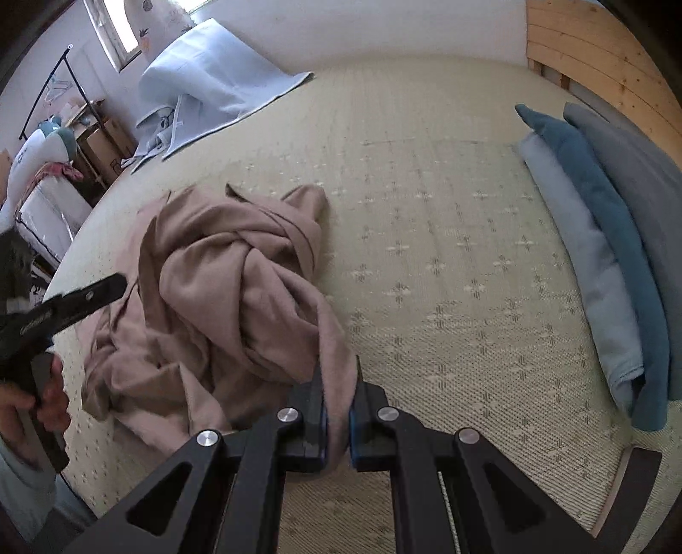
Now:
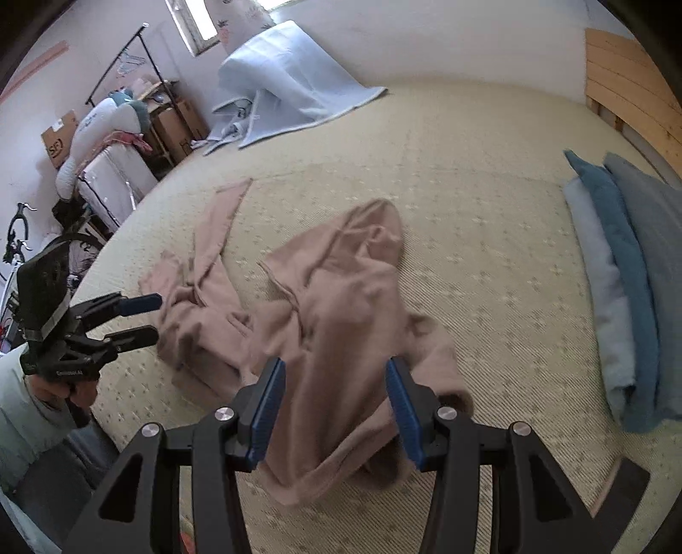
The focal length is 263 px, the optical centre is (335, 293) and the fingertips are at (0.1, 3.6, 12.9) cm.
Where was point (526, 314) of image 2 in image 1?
[497, 304]
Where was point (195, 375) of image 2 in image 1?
[129, 430]
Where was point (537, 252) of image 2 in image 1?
[499, 224]
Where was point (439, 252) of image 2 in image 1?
[377, 242]
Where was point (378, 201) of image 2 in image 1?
[297, 188]
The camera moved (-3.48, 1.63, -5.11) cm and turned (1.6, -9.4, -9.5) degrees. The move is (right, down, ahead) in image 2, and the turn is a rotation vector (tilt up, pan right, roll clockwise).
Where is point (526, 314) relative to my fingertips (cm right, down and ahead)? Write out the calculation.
In image 1: (497, 304)
Lens distortion: too large to triangulate
Estimated depth ≈ 20.3 cm
Right of the camera ≈ 18.3 cm
Down from the camera ≈ 2.0 cm
Offset = (right, down, depth) − fingertips = (18.3, 2.0, 20.3) − (0.1, 3.6, 12.9) = (18.2, -1.6, 7.4) cm
Between the fingers? no
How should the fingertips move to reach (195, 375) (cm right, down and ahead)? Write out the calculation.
In image 1: (129, 430)
Lens distortion: too large to triangulate
Estimated depth ≈ 26.5 cm
Right of the camera ≈ -16.4 cm
Down from the camera ≈ 9.6 cm
Offset = (right, down, depth) − fingertips = (-16.4, 9.6, 26.5) − (0.1, 3.6, 12.9) = (-16.5, 6.0, 13.6) cm
Between the fingers? no
